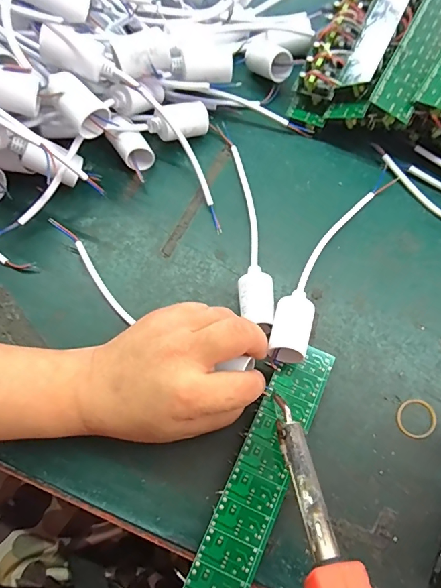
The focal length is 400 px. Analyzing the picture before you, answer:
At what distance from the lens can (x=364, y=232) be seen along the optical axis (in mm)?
357

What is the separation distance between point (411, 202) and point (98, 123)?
0.910ft

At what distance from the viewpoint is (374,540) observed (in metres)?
0.261

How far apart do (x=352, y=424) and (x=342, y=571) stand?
12.7cm

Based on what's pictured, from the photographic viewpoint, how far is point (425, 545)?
0.853 ft

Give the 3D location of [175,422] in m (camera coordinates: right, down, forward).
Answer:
(-0.027, 0.079, 0.243)

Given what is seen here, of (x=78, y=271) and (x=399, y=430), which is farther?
(x=78, y=271)

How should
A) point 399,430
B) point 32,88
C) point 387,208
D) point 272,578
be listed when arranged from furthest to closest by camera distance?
point 387,208 > point 32,88 > point 399,430 > point 272,578

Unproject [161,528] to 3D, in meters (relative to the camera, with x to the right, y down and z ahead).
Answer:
(-0.041, 0.162, 0.269)

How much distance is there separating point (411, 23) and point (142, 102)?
26.4cm

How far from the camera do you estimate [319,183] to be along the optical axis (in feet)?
1.249

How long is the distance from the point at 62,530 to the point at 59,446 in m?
0.158

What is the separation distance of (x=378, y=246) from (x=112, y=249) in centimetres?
23.2

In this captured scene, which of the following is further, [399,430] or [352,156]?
[352,156]

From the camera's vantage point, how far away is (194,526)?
0.881ft

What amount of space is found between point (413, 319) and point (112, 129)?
0.306 meters

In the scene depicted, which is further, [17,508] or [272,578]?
[17,508]

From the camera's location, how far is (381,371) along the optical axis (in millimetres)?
308

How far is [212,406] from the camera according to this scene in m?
0.241

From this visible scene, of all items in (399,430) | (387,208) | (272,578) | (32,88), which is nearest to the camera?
(272,578)

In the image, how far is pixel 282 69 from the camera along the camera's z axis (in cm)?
40.8

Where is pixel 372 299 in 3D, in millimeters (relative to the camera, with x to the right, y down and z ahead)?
(128, 5, 333)

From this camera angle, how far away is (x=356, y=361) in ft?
1.020
